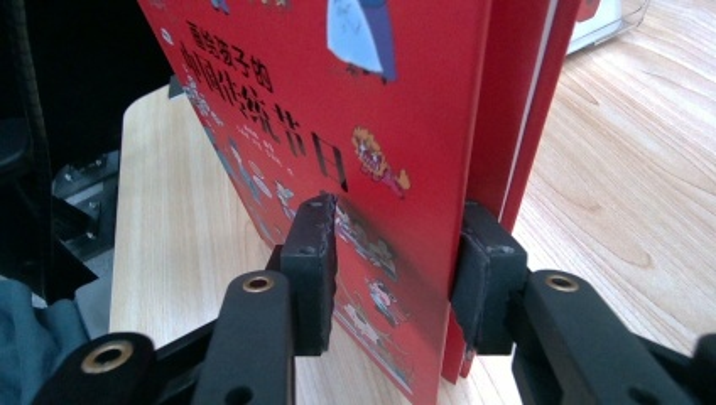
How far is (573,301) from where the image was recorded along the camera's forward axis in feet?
0.210

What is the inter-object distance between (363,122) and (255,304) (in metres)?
0.041

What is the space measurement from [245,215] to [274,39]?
0.786 feet

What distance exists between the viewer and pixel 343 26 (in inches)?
2.54

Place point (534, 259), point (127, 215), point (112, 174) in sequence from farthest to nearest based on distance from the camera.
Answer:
1. point (112, 174)
2. point (127, 215)
3. point (534, 259)

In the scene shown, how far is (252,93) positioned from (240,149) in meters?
0.071

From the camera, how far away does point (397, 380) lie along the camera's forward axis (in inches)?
7.69

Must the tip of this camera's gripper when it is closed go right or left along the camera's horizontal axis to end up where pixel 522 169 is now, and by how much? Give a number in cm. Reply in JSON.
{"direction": "right", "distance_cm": 2.8}

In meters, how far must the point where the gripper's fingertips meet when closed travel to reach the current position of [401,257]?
0.019

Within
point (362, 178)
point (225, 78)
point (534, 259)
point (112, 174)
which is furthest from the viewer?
point (112, 174)

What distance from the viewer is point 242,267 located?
11.02 inches

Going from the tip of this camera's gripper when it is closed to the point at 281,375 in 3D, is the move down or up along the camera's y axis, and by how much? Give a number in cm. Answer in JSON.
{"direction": "down", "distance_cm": 1.7}

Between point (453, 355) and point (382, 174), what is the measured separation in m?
0.129

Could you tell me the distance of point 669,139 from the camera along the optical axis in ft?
0.803

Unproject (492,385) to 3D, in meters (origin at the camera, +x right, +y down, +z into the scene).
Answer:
(0.072, 0.098, 0.195)

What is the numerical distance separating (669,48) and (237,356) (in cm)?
38.0

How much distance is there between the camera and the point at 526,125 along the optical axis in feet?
0.239

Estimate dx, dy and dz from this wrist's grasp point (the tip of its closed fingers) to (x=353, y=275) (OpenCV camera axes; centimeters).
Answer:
(-1.0, 2.6, 4.9)

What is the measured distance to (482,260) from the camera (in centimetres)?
7.2

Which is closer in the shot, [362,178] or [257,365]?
[257,365]

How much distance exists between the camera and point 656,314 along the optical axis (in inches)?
7.60

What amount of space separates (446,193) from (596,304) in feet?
0.105

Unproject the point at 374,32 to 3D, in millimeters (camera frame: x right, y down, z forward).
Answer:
(3, -28, 60)

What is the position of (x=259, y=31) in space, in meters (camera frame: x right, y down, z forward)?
(-0.024, -0.042, 0.089)

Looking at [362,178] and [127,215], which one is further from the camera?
[127,215]

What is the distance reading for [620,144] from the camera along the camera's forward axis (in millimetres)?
252

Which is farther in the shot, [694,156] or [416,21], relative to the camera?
[694,156]
